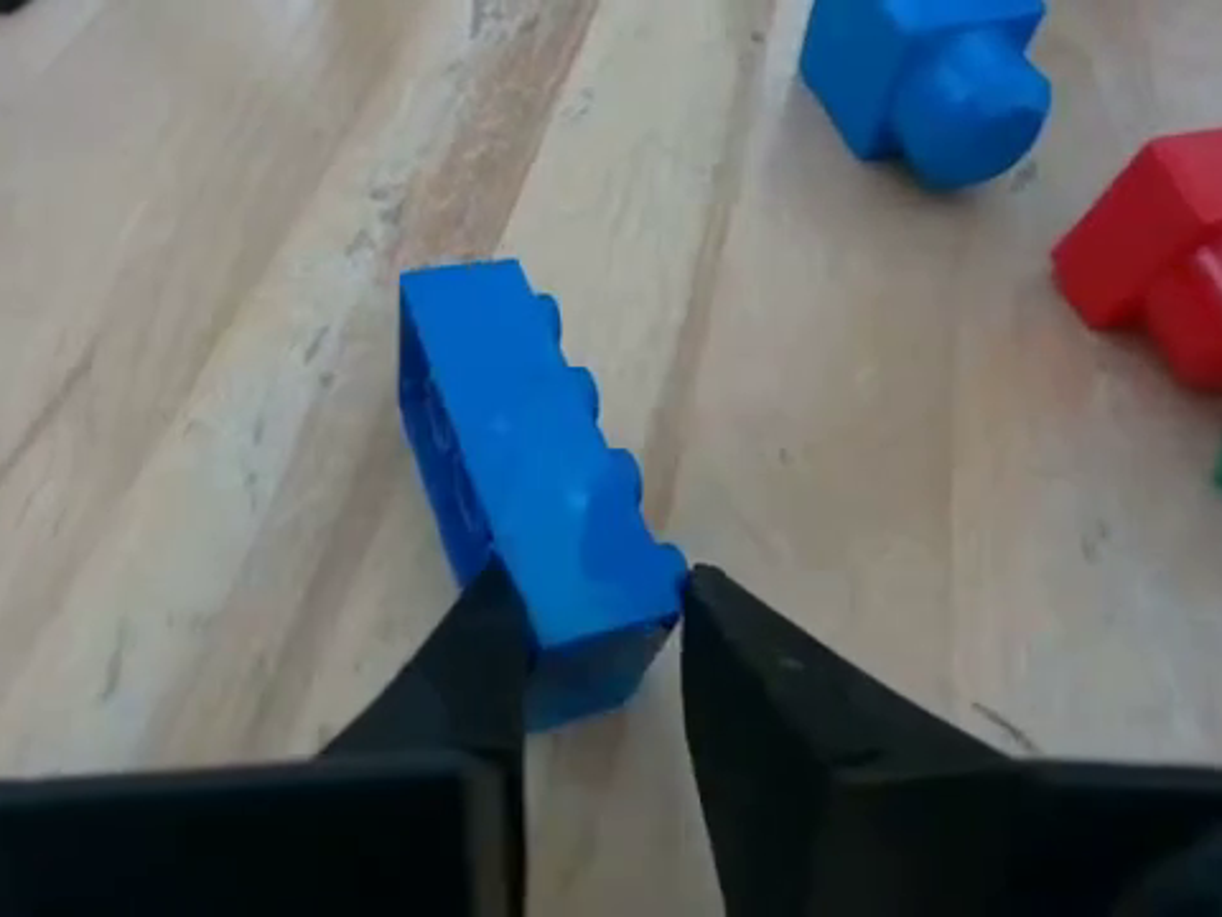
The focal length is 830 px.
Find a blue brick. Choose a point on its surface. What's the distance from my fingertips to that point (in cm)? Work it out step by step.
Where the fingertips would meet: pixel (607, 603), depth: about 10.9 cm
Blue brick: pixel (530, 485), depth: about 10.6 cm
Ahead = object depth - fingertip depth = 10.6 - 10.9 = -0.3 cm
Right of the fingertips: about -1.0 cm
Down from the fingertips: about -1.6 cm
Straight-line distance = sqrt(ahead^2 + right^2 + down^2) = sqrt((-0.3)^2 + (-1.0)^2 + (-1.6)^2) = 1.9 cm
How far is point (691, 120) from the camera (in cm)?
19.1
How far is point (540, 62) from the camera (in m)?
0.205
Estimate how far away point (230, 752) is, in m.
0.118
